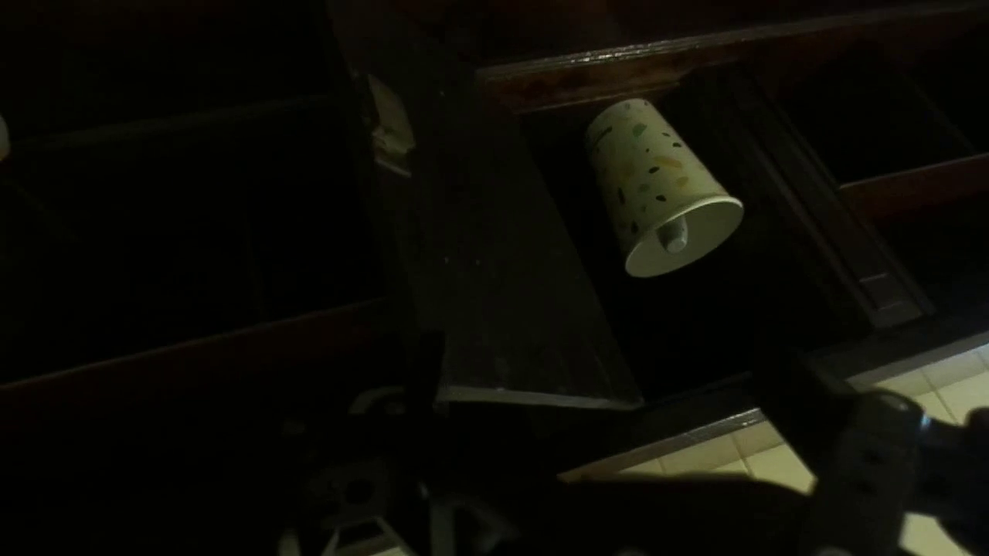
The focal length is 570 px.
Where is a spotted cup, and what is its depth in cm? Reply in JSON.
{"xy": [656, 181], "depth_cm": 37.5}
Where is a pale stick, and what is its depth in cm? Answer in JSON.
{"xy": [674, 235], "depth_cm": 35.9}
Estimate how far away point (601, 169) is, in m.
0.414
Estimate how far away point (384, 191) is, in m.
0.199
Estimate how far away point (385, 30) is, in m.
0.279
